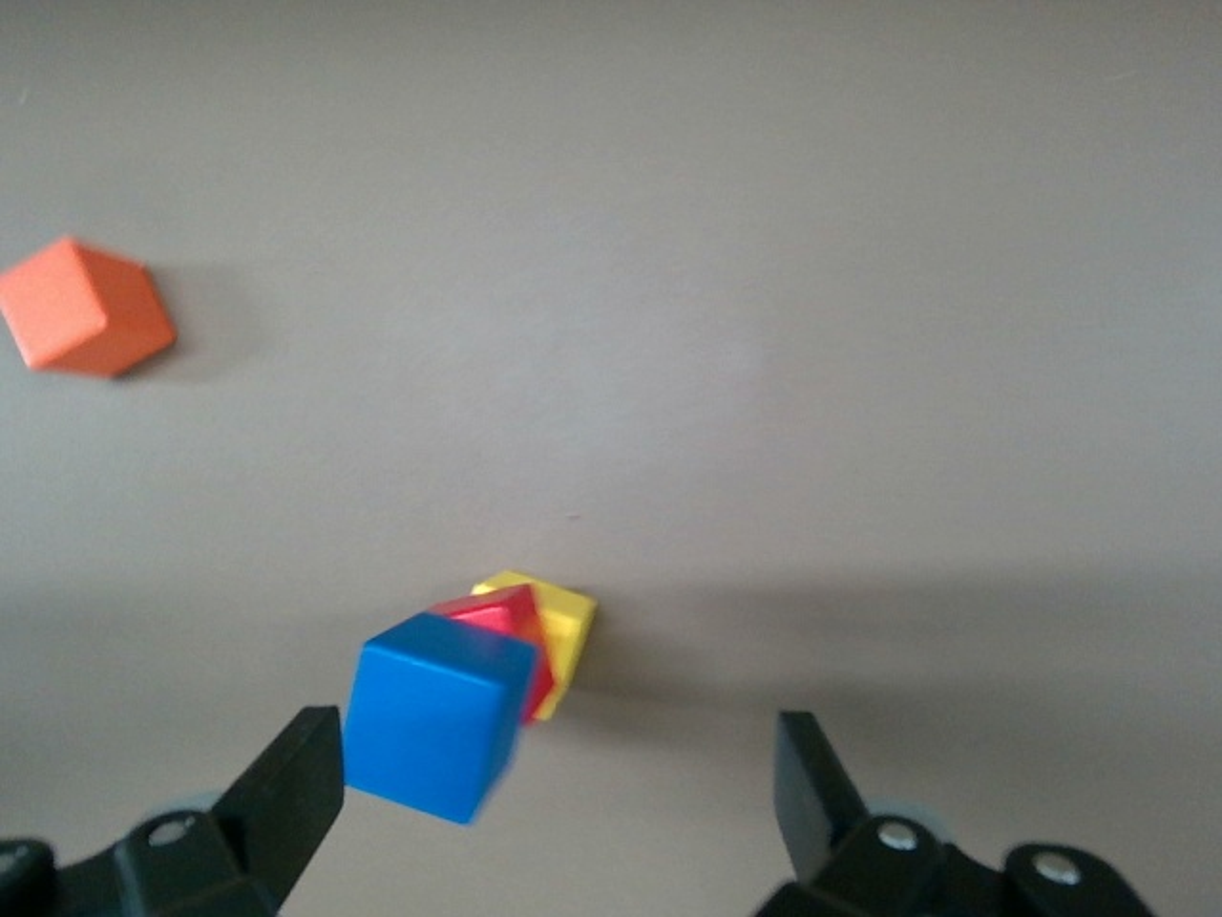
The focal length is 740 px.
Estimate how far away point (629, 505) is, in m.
0.38
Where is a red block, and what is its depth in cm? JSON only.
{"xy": [506, 612], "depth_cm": 29.7}
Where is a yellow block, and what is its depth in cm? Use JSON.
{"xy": [566, 612], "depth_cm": 36.1}
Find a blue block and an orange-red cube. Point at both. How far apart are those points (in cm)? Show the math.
Blue block: at (440, 688), depth ≈ 23.5 cm
Orange-red cube: at (83, 310), depth ≈ 36.4 cm
Gap across the image ≈ 25.6 cm
Depth gap = 36.4 - 23.5 = 12.9 cm
Straight-line distance = √(gap across the image² + depth gap²) = √(25.6² + 12.9²) = 28.7 cm
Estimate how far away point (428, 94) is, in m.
0.39
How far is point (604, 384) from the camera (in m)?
0.38
